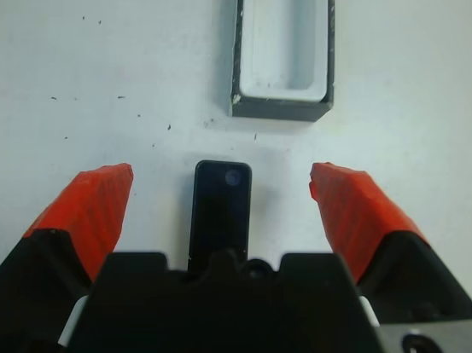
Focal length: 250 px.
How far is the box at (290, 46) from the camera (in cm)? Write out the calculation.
Physical span ≈ 4.7 cm
Edge pixels: (234, 46), (333, 47)
Span in the image = √((333 − 234)² + (47 − 46)²) = 99 px
Depth = focal length × physical span ÷ span in the image = 250 × 4.7 ÷ 99 = 11.9 cm
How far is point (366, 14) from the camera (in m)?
0.14
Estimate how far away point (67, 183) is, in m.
0.13
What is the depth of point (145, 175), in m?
0.13
